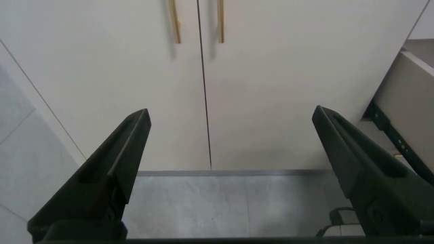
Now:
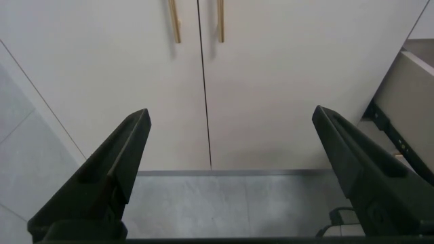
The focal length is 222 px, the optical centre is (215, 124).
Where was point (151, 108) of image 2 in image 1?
[151, 107]
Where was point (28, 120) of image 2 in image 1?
[28, 121]
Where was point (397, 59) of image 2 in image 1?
[397, 59]
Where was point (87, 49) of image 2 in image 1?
[87, 50]
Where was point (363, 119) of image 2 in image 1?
[362, 119]
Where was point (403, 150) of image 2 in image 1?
[403, 150]
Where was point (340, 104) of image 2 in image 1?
[340, 104]
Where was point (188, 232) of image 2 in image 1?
[188, 232]
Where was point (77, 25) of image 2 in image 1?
[77, 25]
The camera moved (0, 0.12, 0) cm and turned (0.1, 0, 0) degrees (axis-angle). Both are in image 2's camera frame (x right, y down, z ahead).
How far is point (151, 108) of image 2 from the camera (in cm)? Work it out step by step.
Match in image 1: (151, 107)
Lens distortion: small
With the camera's turn undone = (151, 107) rotated by (-0.1, 0, 0) degrees = (151, 107)
Parallax in y = 107 - 108 = -1 px, too small to triangulate
Depth by eye: about 53.2 cm
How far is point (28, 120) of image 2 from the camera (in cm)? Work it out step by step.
Match in image 1: (28, 121)
Lens distortion: small
With the camera's turn undone = (28, 121) rotated by (-0.1, 0, 0) degrees = (28, 121)
Parallax in y = 121 - 120 = 1 px, too small to triangulate
Depth by eye: about 51.6 cm
